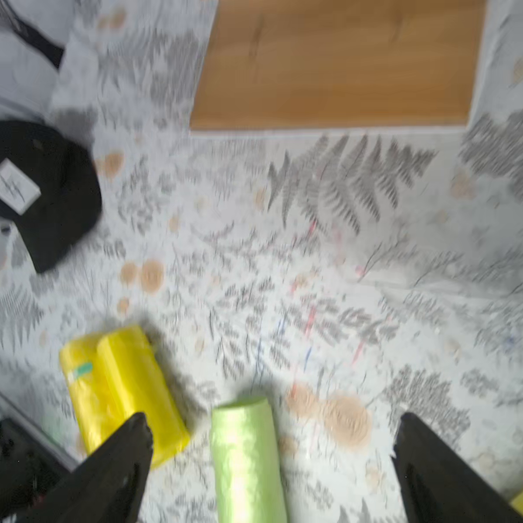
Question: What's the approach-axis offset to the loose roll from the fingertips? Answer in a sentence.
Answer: Depth-wise, along the approach, the loose roll lies in front of the fingers by 78 mm.

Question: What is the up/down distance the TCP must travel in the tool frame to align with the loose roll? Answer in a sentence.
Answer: From the hand camera's perspective, the loose roll is offset from the gripper centerline by 147 mm down.

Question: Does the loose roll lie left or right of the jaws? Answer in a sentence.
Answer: Compared with the jaws, the loose roll is off to the left.

